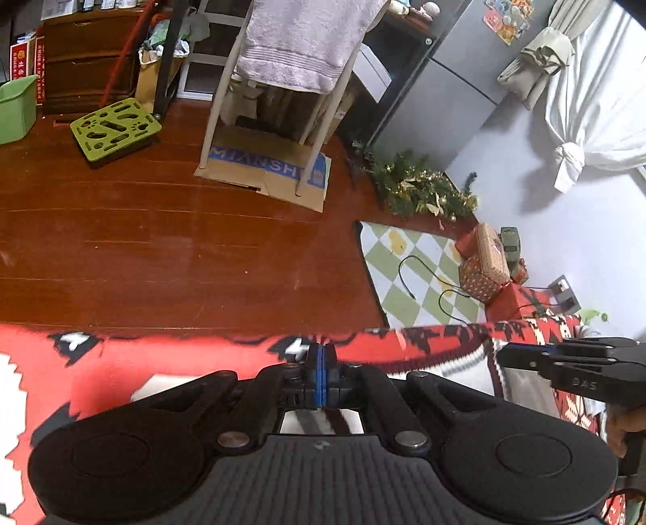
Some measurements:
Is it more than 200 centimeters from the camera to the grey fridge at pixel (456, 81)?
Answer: no
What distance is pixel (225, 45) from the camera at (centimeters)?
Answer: approximately 100.0 centimeters
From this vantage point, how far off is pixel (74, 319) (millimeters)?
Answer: approximately 531 millimeters
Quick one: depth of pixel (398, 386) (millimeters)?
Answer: approximately 94 millimeters
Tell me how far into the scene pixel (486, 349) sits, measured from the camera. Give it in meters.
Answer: approximately 0.242 meters
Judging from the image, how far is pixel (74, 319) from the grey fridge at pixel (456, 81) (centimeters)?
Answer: approximately 160.3 centimeters
